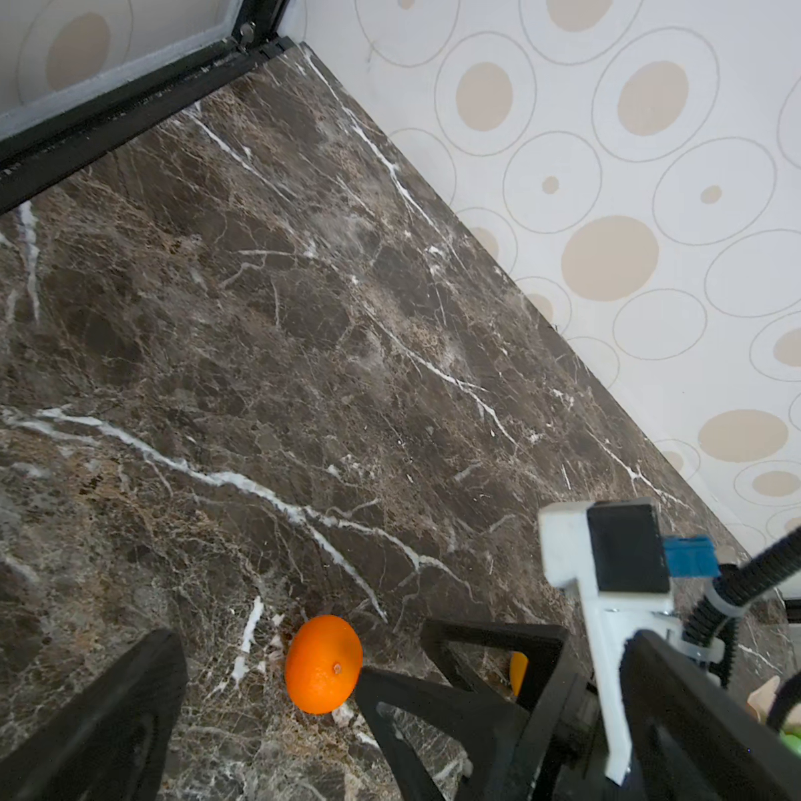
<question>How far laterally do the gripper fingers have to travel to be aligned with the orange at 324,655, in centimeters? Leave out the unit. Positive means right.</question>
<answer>-4.0</answer>
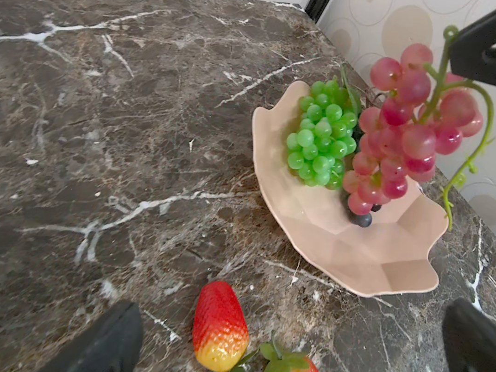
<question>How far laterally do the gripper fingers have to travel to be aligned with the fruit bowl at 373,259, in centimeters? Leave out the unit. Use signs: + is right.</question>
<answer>9.3</answer>
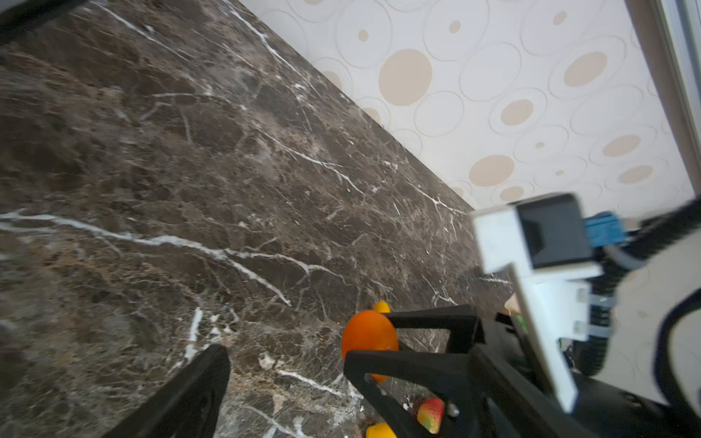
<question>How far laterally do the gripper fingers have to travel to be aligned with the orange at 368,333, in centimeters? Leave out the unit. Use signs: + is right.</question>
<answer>1.5</answer>
